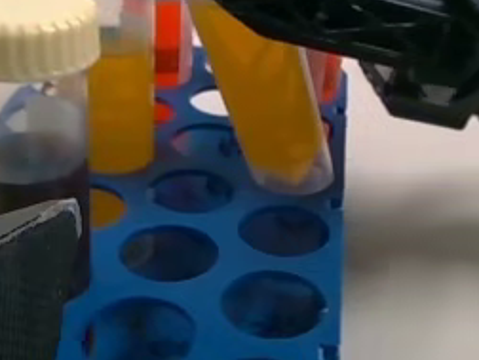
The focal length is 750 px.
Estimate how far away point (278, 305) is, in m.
0.211
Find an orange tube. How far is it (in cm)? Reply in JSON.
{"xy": [116, 73], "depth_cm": 24.3}
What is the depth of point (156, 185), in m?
0.256
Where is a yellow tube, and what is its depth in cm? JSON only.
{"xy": [242, 61], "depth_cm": 23.0}
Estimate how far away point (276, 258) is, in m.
0.218
